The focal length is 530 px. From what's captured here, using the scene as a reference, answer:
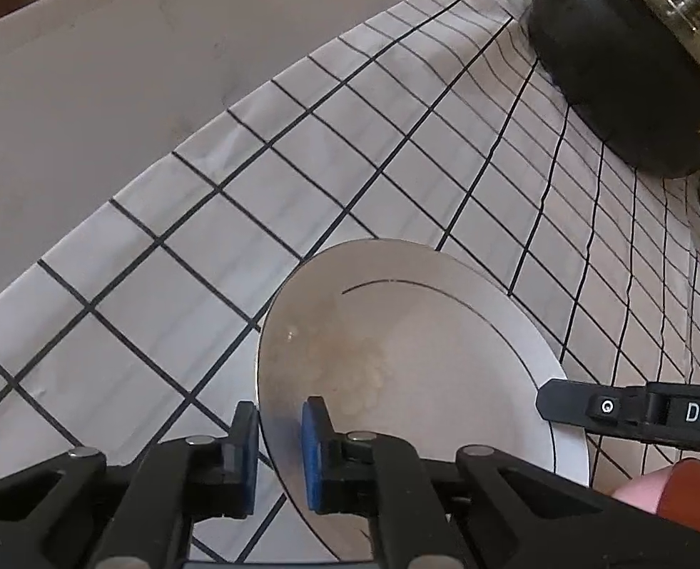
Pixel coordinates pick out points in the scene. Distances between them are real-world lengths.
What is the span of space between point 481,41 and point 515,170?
0.450 ft

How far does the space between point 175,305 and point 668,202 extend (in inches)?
19.35

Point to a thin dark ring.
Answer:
(429, 358)

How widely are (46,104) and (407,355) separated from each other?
0.605 feet

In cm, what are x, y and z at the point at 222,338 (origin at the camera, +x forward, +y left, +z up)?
(18.9, 4.6, -1.9)

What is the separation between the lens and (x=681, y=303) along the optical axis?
394mm

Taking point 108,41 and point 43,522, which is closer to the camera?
point 43,522

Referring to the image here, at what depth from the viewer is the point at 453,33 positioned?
380 millimetres

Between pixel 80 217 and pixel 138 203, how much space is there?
0.078ft

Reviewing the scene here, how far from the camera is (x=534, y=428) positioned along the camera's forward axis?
21.5 cm

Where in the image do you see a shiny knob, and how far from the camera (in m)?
(697,0), 0.373 m

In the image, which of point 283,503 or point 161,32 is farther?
point 161,32

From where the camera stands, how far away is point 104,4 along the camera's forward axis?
235mm

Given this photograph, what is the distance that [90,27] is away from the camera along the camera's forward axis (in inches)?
8.81

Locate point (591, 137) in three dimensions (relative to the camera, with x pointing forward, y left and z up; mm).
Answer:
(437, -222, 131)

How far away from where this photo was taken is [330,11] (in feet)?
1.064

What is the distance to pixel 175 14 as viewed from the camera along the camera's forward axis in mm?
255

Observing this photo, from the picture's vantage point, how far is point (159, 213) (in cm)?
19.8

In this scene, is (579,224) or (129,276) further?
(579,224)
